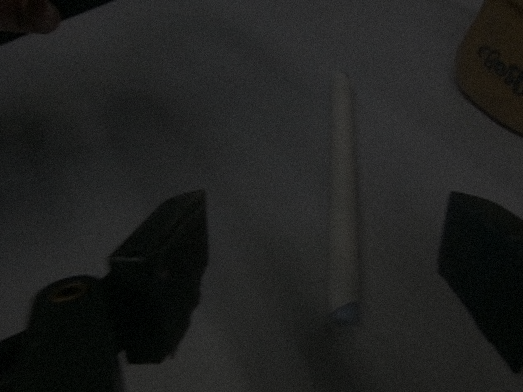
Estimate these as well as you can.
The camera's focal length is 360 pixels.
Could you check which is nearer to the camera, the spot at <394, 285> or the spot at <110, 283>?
the spot at <110, 283>

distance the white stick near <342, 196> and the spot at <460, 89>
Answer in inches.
approximately 4.3 inches

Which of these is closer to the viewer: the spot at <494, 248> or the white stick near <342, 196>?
the spot at <494, 248>

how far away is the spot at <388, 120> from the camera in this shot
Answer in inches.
approximately 7.7 inches

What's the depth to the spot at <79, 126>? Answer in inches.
approximately 9.5 inches

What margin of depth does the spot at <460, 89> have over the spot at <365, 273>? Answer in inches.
approximately 2.0 inches

